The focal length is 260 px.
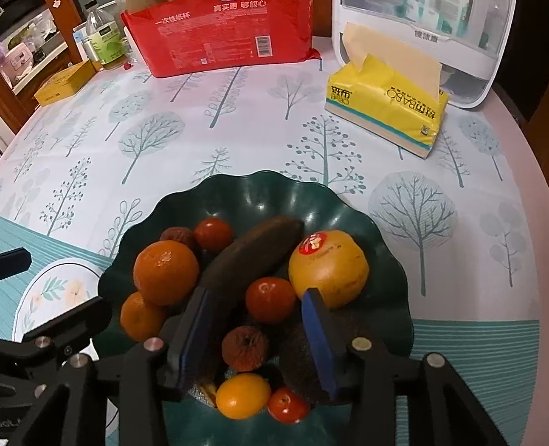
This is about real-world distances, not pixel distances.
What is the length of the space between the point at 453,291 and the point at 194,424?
0.232 m

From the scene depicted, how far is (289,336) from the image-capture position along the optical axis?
0.137 meters

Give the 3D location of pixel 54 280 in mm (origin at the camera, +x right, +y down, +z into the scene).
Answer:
(-240, 64, 205)

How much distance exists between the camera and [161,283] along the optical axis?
14.7 cm

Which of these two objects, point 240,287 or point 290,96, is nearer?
point 240,287

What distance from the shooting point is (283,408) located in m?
0.129

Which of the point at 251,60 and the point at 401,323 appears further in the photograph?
the point at 251,60

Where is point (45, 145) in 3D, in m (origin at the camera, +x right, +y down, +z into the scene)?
(-0.433, -0.151, 0.333)

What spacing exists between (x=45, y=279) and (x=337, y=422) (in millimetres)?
320

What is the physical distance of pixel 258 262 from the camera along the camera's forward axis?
0.562 ft

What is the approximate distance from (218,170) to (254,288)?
0.467ft

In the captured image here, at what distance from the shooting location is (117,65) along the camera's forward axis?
0.445 meters

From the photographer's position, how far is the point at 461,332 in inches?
6.42

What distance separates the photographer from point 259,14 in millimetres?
274

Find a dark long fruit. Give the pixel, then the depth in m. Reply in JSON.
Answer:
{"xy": [256, 247], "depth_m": 0.173}

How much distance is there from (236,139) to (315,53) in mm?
242

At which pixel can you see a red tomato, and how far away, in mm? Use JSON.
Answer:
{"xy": [269, 299], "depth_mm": 155}

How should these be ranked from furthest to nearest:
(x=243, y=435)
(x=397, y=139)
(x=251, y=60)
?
(x=251, y=60) → (x=397, y=139) → (x=243, y=435)

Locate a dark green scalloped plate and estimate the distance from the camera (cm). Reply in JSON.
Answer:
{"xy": [387, 295], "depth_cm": 16.6}

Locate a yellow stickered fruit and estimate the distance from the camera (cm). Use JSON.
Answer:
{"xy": [327, 261], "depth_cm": 14.7}

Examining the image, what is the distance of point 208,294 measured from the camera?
0.365 ft
